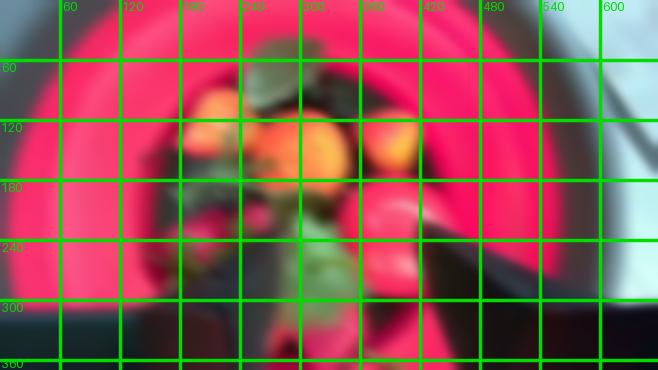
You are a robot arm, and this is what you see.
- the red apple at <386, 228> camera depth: 13.6 centimetres
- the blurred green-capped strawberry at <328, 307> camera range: 13.0 centimetres
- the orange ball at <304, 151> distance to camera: 13.2 centimetres
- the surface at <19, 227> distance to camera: 9.8 centimetres
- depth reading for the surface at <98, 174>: 12.0 centimetres
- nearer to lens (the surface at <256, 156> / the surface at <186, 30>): The surface at <186, 30>
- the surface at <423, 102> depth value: 14.9 centimetres
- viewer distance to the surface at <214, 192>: 15.7 centimetres
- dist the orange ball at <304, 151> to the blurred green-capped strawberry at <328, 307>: 6.2 centimetres
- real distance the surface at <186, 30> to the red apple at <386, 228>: 10.6 centimetres
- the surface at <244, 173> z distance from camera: 13.8 centimetres
